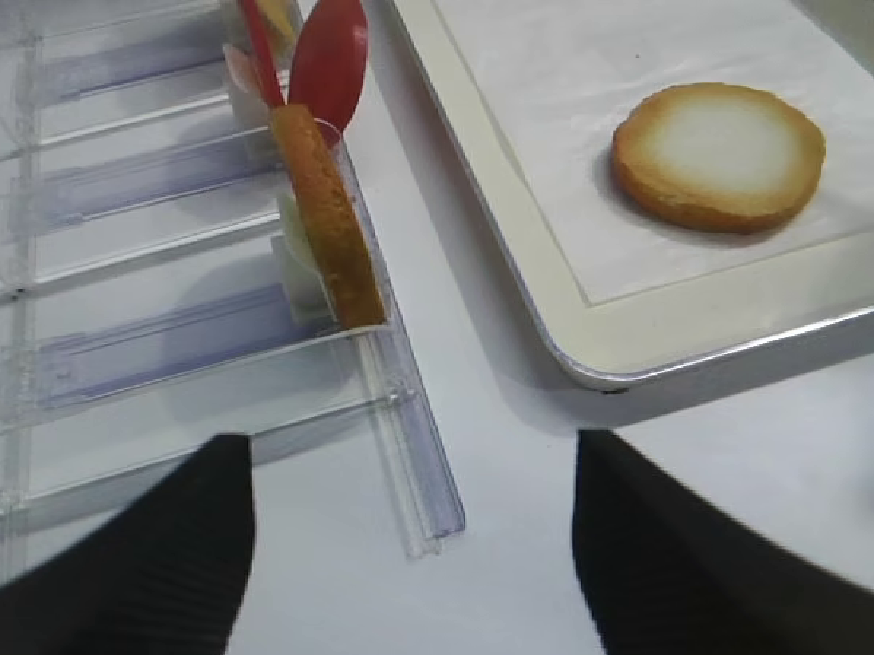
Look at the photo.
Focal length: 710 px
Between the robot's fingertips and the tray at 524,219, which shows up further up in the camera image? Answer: The tray at 524,219.
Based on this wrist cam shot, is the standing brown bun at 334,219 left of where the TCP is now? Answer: Yep.
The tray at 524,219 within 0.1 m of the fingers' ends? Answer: Nope.
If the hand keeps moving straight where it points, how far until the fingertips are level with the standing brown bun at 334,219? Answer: Around 15.9 cm.
